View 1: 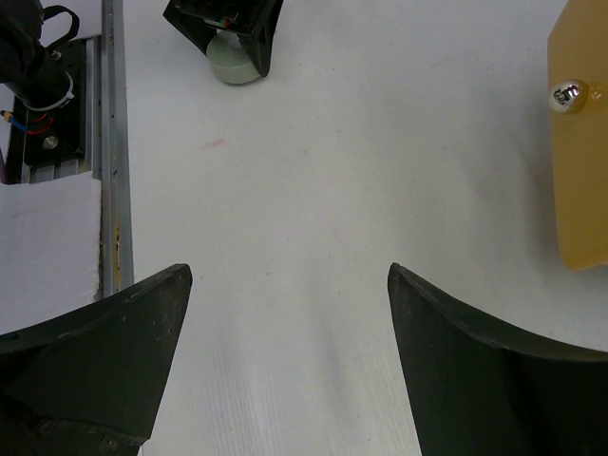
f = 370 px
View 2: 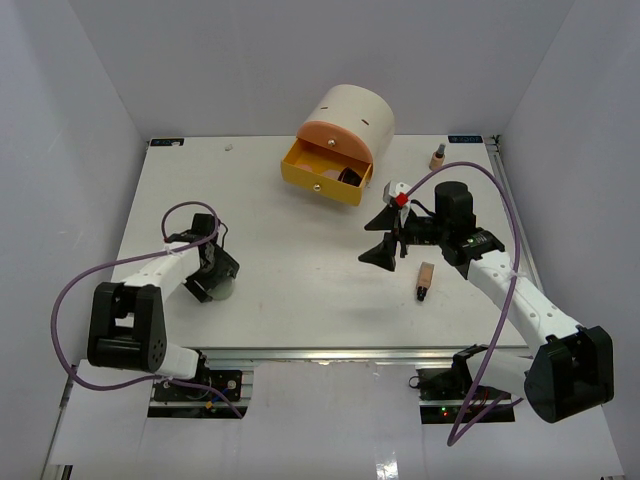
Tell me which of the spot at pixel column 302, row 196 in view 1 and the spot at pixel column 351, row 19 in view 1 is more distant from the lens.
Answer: The spot at pixel column 351, row 19 in view 1.
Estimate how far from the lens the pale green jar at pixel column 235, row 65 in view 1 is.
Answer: Roughly 43.8 cm.
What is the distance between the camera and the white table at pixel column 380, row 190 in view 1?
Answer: Roughly 38.8 cm.
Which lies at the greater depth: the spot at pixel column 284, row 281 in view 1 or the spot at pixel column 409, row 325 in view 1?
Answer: The spot at pixel column 284, row 281 in view 1.
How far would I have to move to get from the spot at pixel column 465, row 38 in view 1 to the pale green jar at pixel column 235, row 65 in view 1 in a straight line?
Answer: Roughly 28.7 cm.
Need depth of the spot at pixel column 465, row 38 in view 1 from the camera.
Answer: Roughly 46.1 cm.
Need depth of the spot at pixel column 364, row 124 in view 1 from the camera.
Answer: Roughly 42.2 cm.
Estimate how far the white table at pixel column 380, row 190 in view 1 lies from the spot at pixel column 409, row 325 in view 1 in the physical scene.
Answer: Roughly 28.0 cm.
